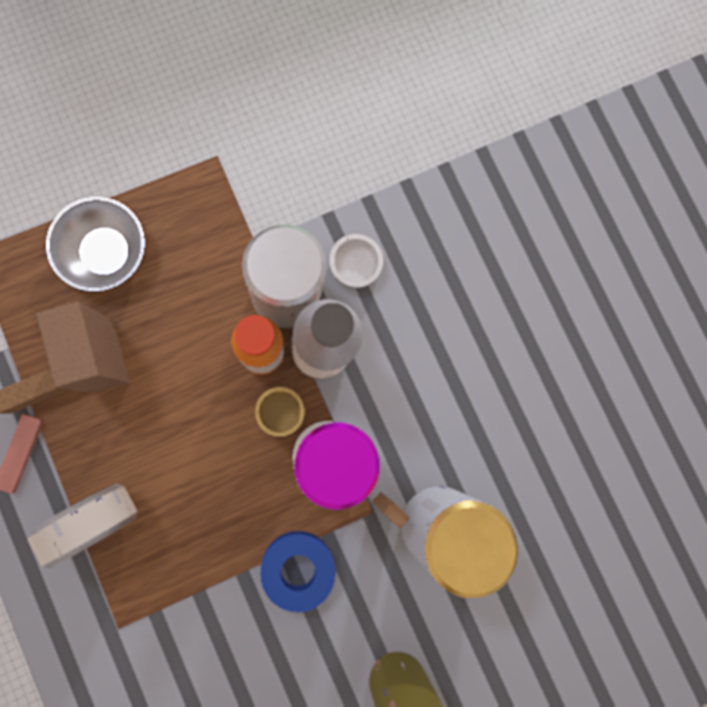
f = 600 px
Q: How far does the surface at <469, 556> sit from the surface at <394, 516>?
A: 6.8 cm
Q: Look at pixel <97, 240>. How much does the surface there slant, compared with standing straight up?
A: 90 degrees
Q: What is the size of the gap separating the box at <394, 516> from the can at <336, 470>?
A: 2.7 cm
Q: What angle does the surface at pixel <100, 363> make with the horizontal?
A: 89 degrees
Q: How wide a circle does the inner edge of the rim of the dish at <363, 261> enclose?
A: 4.3 cm
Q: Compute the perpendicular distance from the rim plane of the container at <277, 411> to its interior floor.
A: 3.7 cm
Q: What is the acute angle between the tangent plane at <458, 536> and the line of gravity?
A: 90 degrees
